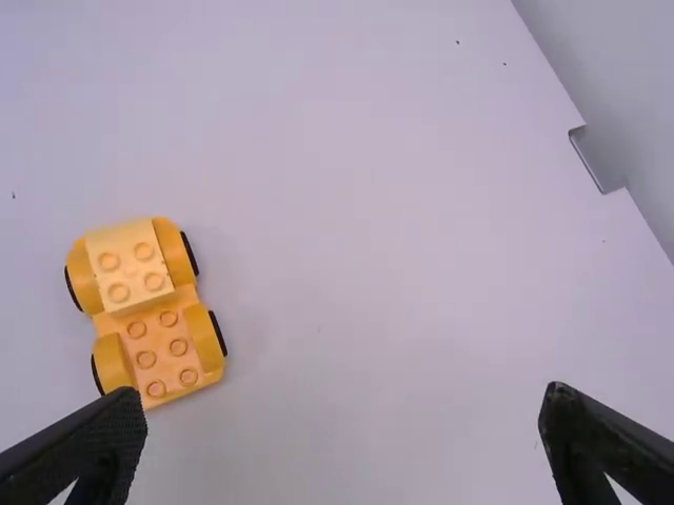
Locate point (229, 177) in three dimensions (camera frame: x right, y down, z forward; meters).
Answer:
(-0.070, -0.052, 0.266)

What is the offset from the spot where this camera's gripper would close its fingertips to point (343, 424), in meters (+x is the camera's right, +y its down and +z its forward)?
(0.003, 0.062, 0.145)

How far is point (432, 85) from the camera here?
1.105ft

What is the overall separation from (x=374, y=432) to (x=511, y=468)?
0.094 metres

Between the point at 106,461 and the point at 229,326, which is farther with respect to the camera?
the point at 229,326

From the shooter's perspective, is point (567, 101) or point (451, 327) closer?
point (451, 327)

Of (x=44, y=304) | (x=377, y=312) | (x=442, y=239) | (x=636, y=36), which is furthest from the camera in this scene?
(x=636, y=36)

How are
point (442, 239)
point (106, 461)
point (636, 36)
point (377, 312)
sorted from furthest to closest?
point (636, 36) > point (442, 239) > point (377, 312) > point (106, 461)

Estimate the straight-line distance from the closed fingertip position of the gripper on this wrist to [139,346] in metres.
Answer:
0.148

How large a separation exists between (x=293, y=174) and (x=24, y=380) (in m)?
0.188

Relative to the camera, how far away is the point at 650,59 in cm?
33.8

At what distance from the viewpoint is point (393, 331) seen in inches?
10.42

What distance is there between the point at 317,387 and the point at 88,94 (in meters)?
0.231

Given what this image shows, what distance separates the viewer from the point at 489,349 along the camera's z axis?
0.917 feet

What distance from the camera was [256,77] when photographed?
0.294m

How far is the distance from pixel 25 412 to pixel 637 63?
0.496 m

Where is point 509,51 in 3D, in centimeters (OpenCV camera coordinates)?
(15.7, -19.0, 37.6)

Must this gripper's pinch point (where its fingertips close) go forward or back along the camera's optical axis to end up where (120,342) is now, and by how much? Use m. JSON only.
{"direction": "forward", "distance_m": 0.106}

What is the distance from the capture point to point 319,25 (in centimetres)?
32.3

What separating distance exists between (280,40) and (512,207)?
219mm

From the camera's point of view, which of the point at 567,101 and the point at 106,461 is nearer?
the point at 106,461

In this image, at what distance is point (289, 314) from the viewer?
250 millimetres

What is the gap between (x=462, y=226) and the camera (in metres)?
0.304

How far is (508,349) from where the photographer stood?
28.3 cm

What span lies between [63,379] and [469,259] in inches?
10.14

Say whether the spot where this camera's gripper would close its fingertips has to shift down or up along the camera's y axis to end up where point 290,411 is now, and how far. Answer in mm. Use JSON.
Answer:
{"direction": "down", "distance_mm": 53}

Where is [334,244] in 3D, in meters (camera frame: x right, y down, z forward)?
(-0.003, -0.008, 0.271)
